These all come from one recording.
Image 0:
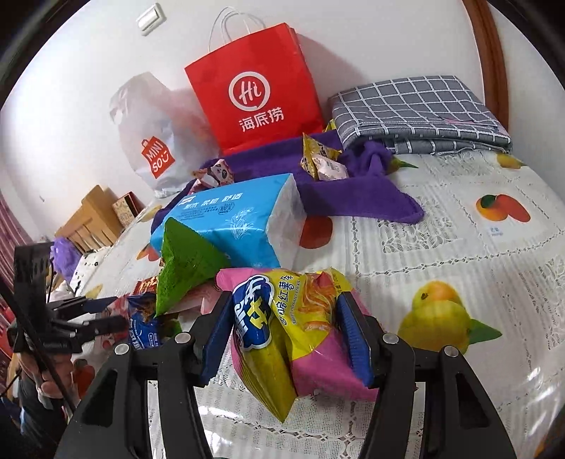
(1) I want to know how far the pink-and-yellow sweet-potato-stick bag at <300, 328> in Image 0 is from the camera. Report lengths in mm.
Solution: 91 mm
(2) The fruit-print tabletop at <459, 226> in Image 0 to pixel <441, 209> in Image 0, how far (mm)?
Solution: 31 mm
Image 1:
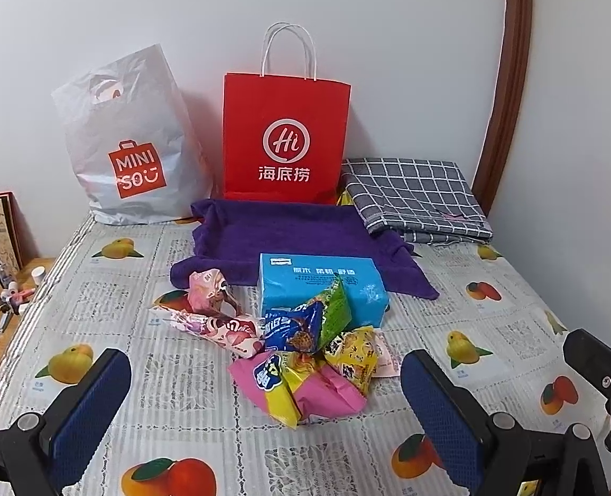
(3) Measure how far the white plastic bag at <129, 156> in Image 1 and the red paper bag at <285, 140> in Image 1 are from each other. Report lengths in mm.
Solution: 279 mm
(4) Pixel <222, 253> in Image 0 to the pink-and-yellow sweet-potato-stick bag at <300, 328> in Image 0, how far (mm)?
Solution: 115 mm
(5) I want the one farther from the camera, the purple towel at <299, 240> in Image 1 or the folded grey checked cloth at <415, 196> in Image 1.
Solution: the folded grey checked cloth
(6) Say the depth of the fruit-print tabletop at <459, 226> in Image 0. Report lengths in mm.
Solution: 159 mm
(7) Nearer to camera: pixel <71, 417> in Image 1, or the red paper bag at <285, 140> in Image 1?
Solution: pixel <71, 417> in Image 1
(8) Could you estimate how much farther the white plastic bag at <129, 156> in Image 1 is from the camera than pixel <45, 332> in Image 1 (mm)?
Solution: 182 mm
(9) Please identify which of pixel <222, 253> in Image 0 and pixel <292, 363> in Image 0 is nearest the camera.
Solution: pixel <292, 363> in Image 0
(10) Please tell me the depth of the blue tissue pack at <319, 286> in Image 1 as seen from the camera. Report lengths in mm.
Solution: 380 mm
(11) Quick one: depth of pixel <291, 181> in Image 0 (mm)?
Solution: 207 mm
